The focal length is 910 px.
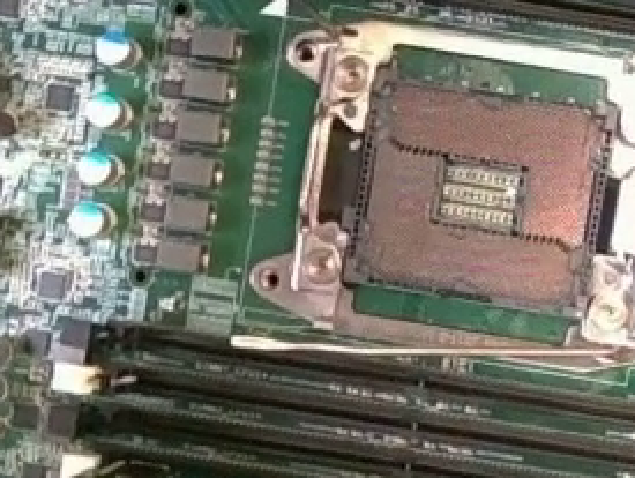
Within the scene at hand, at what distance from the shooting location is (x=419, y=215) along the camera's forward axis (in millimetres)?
221

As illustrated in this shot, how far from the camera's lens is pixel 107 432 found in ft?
0.710

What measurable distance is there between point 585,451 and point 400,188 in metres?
0.078

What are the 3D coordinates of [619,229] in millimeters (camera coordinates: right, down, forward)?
(72, -2, 212)

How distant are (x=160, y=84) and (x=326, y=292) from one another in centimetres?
6.5

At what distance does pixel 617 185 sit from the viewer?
215 mm

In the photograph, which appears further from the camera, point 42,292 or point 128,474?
point 42,292

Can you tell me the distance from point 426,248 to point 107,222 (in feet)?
0.253

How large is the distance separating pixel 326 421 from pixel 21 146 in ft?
0.334

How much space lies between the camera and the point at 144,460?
21.6 cm

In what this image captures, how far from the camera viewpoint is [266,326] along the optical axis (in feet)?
0.737

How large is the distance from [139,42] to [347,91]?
0.053 m

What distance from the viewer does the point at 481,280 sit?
0.716 feet

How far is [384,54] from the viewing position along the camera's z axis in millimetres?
225

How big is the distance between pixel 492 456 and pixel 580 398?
0.083 ft

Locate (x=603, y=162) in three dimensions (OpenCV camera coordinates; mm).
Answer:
(69, -18, 215)

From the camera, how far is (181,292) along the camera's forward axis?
0.747 feet

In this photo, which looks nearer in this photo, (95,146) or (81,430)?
(81,430)

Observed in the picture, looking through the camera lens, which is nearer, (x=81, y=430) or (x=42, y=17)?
(x=81, y=430)

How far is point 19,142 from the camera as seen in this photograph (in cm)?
23.5

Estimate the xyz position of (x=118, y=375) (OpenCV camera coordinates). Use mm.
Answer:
(-47, 33, 219)
